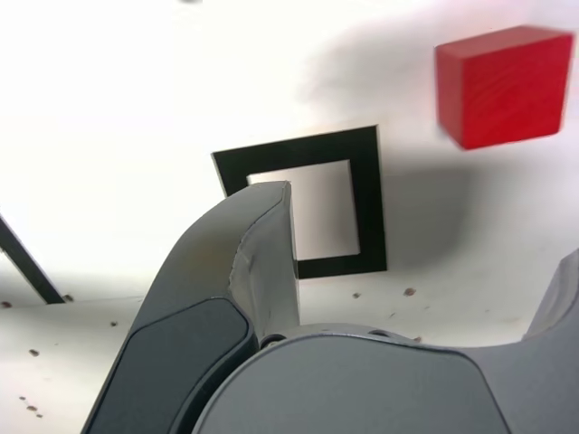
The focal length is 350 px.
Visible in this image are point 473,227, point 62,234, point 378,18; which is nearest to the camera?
point 378,18

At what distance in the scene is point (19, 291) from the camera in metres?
0.297

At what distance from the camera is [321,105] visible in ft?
0.625

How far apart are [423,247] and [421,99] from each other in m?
0.098

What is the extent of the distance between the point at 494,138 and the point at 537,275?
0.457 ft

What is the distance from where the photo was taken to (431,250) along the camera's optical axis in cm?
23.5

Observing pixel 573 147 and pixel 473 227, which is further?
pixel 473 227

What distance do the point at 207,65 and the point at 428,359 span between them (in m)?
0.177

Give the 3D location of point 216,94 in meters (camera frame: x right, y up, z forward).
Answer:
(-0.038, 0.067, 0.192)

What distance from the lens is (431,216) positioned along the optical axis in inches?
8.71

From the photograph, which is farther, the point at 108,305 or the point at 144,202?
the point at 108,305

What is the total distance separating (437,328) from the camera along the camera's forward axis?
0.902 feet

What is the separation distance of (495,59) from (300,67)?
88 millimetres

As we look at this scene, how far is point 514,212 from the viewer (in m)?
0.214

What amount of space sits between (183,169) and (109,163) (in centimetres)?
4.7

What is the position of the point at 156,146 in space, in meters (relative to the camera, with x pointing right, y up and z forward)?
(-0.079, 0.043, 0.213)

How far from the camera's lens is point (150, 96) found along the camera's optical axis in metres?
0.196

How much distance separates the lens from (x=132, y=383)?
0.202ft

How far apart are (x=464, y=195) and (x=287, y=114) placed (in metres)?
0.117

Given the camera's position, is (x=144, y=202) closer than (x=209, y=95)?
No

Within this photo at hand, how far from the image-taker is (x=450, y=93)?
160 mm

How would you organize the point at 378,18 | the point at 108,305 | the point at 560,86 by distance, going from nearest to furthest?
the point at 560,86 → the point at 378,18 → the point at 108,305

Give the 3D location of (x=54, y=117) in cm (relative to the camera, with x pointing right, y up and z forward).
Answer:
(-13.8, 5.9, 20.8)
